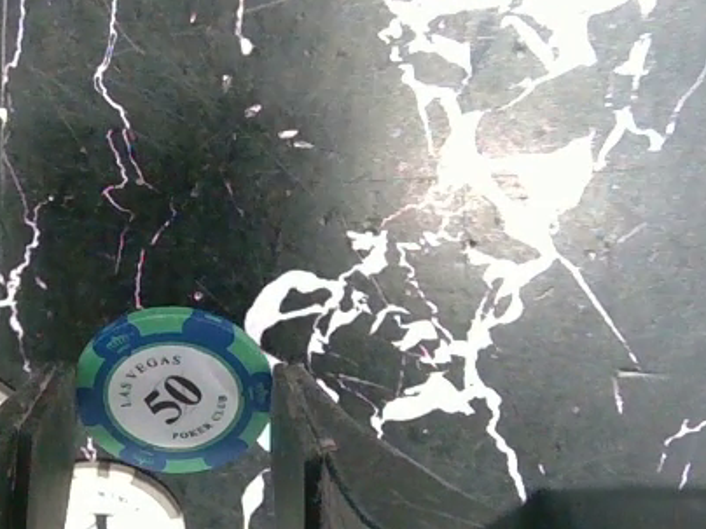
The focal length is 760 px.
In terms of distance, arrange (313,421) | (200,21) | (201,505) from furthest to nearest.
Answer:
(201,505) > (200,21) > (313,421)

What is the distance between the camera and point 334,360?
164 mm

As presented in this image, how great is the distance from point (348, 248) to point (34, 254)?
64 mm

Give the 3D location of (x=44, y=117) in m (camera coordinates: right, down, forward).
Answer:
(-0.058, -0.028, 0.136)

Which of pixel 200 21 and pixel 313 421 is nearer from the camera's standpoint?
pixel 313 421

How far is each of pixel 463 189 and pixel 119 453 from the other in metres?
0.085

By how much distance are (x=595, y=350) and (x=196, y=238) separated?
8.6cm

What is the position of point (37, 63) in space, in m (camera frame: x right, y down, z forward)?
(-0.057, -0.037, 0.132)

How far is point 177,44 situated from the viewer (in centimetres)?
13.3

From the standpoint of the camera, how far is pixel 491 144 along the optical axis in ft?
0.481

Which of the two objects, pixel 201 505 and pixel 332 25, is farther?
pixel 201 505

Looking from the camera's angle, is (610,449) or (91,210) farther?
(610,449)

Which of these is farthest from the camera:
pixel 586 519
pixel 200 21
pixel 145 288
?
pixel 145 288

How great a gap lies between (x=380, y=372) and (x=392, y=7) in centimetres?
7.5

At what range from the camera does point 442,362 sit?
0.167 m

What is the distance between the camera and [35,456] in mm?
95

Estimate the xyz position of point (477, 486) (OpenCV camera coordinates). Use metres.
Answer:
(0.028, 0.052, 0.182)

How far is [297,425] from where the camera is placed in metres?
0.106

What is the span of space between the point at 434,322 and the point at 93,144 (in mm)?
78

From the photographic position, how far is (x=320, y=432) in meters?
0.103

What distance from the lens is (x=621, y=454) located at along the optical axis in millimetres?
181

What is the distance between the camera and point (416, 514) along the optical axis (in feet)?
0.246

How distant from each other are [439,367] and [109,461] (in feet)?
0.261
